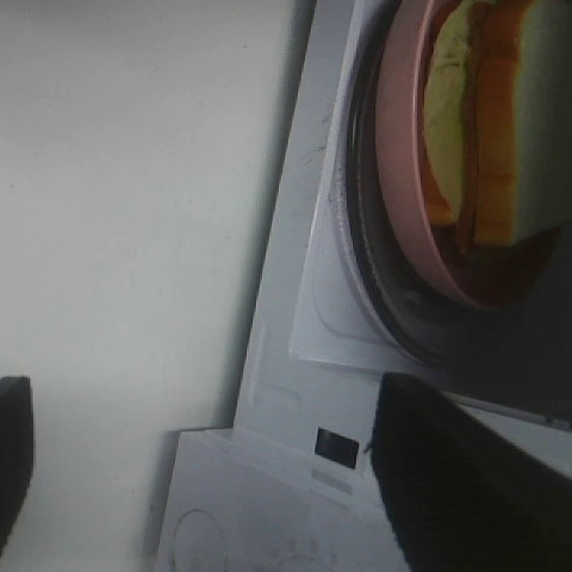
The left-right offset of the sandwich @ (491, 118) with respect to the end effector is 15.5 cm right.
